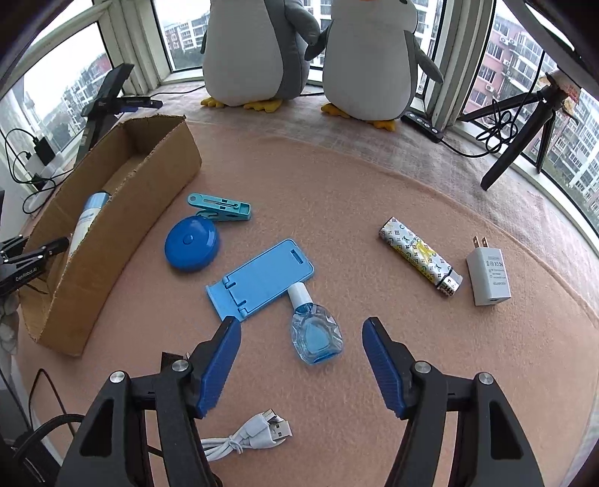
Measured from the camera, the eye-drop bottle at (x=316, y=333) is 14.1 centimeters away.
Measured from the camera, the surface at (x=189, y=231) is 17.9 centimeters away.
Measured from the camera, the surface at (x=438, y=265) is 16.2 centimeters away.
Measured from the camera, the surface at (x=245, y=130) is 26.3 centimeters away.
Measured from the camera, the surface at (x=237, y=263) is 18.0 centimeters away.
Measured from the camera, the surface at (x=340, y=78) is 22.0 centimeters away.
